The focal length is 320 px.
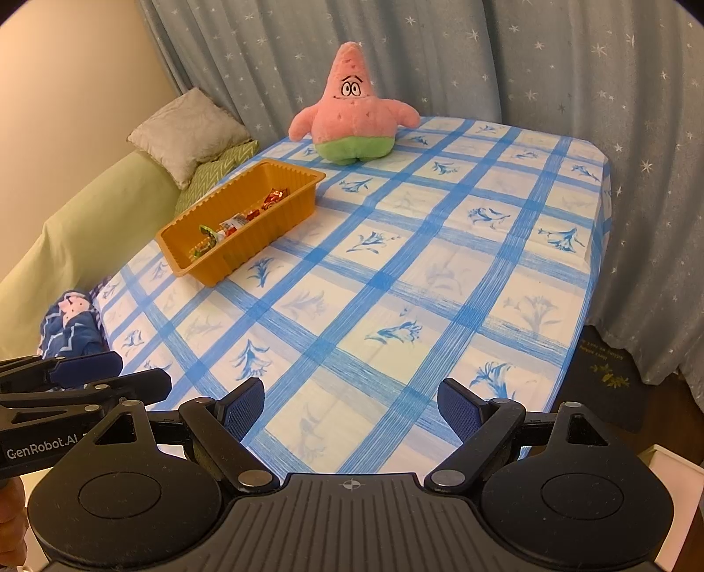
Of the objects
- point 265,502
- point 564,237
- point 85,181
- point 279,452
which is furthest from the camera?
point 85,181

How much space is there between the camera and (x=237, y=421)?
100 millimetres

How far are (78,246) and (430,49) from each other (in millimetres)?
1482

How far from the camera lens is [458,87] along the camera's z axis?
62.2 centimetres

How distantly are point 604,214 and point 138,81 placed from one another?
1978 mm

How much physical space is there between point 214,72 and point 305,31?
64.1 centimetres

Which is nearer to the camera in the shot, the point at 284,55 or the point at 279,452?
the point at 279,452

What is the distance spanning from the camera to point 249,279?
18.17 inches

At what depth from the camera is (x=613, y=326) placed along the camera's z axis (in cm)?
85.4

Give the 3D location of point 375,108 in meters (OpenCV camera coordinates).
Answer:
(0.045, -0.361, 0.527)

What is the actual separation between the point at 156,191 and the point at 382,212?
4.123 ft

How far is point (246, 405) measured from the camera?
109 mm

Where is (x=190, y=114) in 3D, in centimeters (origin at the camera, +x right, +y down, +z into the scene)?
(-73.3, -86.6, 118.2)

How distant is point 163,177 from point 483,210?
1.395m

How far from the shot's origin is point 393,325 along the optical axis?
1.126 feet

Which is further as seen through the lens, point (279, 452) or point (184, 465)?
point (279, 452)

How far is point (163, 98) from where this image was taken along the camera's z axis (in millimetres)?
1298

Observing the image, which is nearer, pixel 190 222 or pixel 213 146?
pixel 190 222

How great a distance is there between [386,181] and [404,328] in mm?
312

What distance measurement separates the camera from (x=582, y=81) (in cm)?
43.8

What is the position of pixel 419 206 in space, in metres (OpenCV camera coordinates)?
(0.101, -0.146, 0.467)

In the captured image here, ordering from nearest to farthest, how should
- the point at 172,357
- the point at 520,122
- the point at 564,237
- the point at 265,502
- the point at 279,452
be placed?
the point at 265,502 → the point at 279,452 → the point at 564,237 → the point at 172,357 → the point at 520,122

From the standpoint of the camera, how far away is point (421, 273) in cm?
38.2
